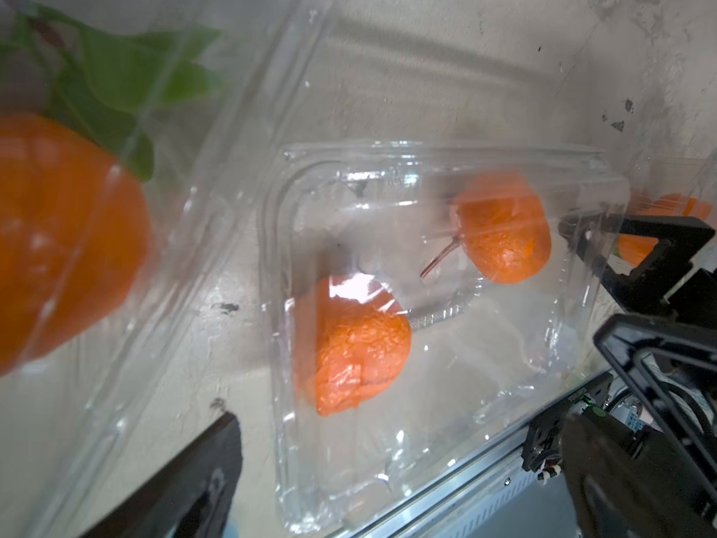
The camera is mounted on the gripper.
Gripper fingertips to the orange near (358, 328), straight line: at most 0.02 m? Return a boolean. false
Need to move the gripper away from the container near (365, 210) — which way sideways should it go? right
To get the container near (365, 210) onto the orange near (358, 328), is the required image direction down or up? down
Is advancing the gripper 0.2 m enough to take its fingertips past the container near (365, 210)? Return a boolean. true
